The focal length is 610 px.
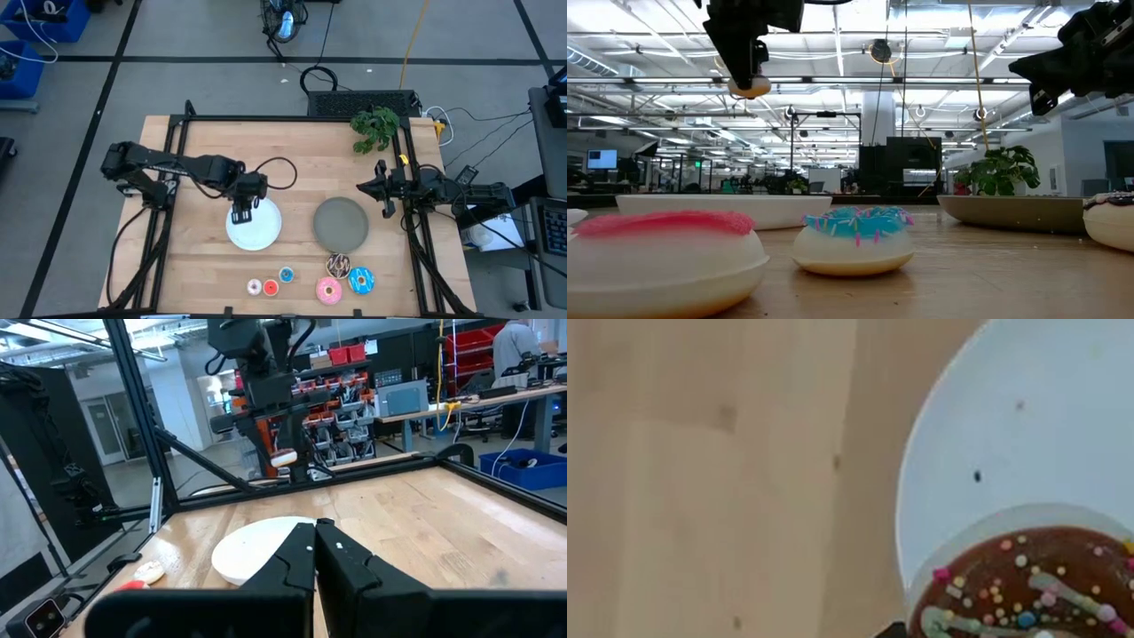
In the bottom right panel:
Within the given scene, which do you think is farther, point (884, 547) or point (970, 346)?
point (884, 547)

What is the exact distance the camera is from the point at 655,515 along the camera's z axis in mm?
283

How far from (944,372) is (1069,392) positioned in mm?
52

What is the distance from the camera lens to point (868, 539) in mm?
259

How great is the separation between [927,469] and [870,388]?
43 mm

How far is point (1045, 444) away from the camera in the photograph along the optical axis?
0.764 feet

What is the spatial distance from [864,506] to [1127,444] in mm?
111

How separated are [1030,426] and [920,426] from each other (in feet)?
0.149

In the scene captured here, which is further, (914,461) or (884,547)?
(884,547)

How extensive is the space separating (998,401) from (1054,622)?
162 millimetres

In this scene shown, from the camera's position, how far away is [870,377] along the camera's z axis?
253 mm

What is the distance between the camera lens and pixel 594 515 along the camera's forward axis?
0.290m

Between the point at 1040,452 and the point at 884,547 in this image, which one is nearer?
the point at 1040,452

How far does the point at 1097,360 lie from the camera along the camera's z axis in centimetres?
22.5

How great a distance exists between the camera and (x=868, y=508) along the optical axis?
258 millimetres

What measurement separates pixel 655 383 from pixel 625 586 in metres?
0.091

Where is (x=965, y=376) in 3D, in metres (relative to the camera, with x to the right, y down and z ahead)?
(0.044, -0.039, 0.227)

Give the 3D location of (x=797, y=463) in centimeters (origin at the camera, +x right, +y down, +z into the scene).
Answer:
(-2.1, -0.6, 26.5)

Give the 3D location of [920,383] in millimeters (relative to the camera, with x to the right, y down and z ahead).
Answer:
(29, -38, 248)

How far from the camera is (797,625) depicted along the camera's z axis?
27.1 centimetres

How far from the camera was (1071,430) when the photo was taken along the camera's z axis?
0.230m
